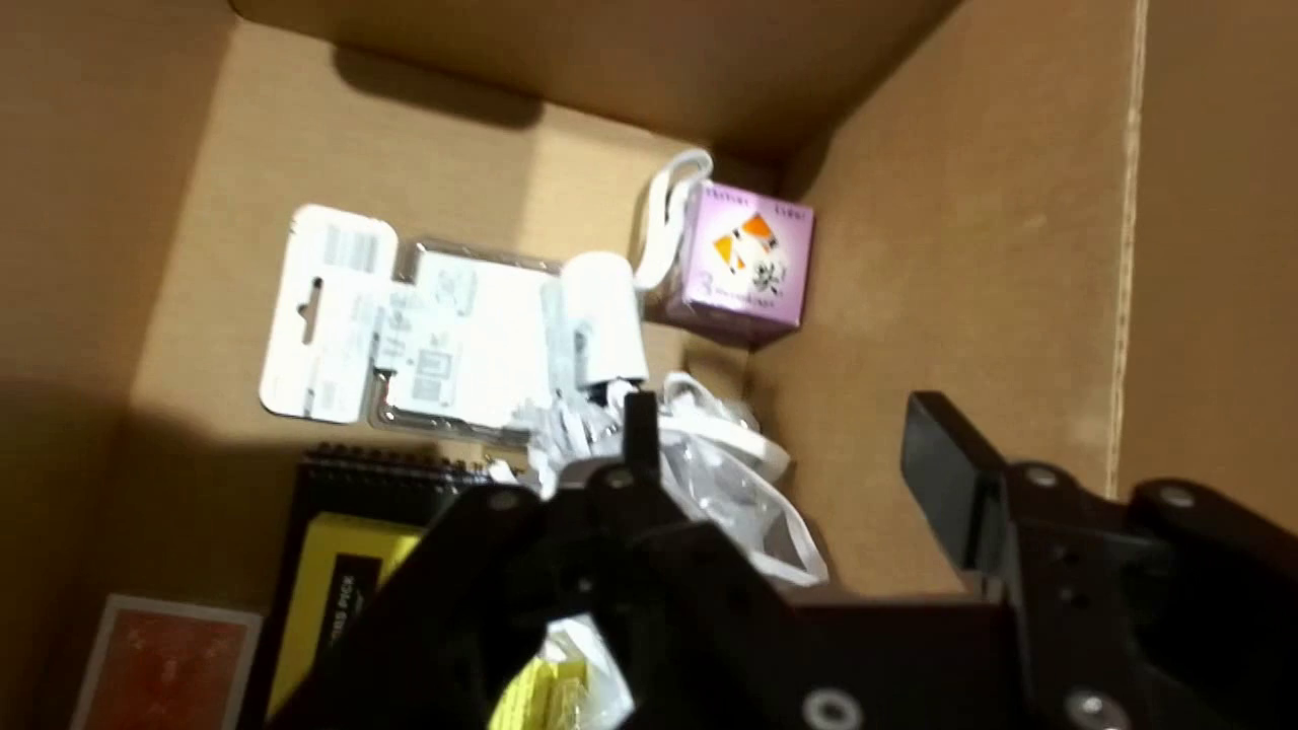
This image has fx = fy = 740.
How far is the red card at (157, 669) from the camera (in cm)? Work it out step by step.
True span ~ 6.9 cm
Edge pixels: (87, 661), (245, 681)
Span in pixels = sqrt((245 - 87)**2 + (681 - 661)**2) = 159 px
Distance from the camera = focal length * true span / span in pixels = 740 * 6.9 / 159 = 32.1 cm
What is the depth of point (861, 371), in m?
0.304
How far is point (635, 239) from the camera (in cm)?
40.7
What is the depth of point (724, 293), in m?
0.356
